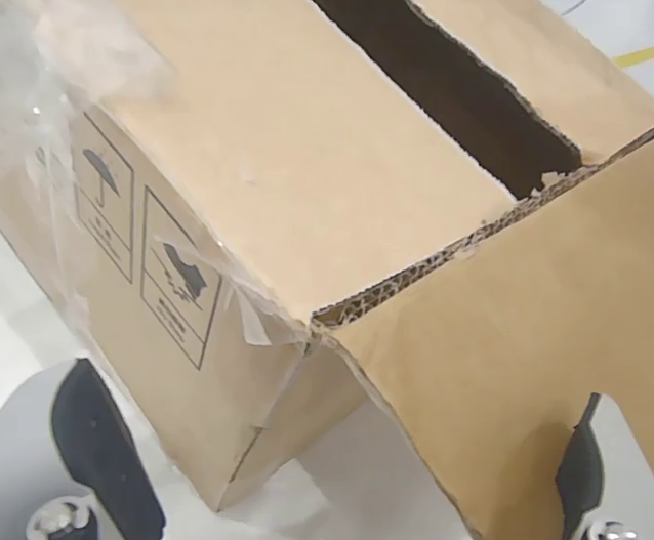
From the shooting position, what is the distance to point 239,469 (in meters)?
0.169

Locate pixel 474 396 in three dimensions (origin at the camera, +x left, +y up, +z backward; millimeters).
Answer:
(-36, -30, -116)

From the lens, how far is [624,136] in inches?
9.89

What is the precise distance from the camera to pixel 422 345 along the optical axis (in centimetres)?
11.6

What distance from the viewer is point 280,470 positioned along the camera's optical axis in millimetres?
240

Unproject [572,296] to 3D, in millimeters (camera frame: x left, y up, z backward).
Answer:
(-77, -8, -153)

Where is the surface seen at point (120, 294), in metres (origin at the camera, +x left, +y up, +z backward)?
(0.073, -0.008, -0.176)

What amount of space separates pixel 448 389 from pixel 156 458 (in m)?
0.167

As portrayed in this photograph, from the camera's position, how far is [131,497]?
0.314ft

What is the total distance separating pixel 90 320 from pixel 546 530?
19.7 centimetres

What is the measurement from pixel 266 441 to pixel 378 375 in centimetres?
7.3

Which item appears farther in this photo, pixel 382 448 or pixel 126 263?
pixel 382 448

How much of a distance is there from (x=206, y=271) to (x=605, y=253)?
0.453ft

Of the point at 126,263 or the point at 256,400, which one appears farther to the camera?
the point at 126,263

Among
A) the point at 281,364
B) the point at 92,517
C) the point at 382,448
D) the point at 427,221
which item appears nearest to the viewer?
the point at 92,517

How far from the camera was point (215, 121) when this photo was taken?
5.56 inches

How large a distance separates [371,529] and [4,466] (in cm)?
20.7

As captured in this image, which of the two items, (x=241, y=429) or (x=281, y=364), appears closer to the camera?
(x=281, y=364)

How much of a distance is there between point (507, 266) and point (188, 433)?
5.15 inches

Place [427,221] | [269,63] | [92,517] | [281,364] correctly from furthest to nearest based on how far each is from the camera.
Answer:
[269,63] > [427,221] > [281,364] > [92,517]

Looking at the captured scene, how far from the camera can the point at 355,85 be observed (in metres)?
0.173

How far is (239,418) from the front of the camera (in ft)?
0.486

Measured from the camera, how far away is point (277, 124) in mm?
148
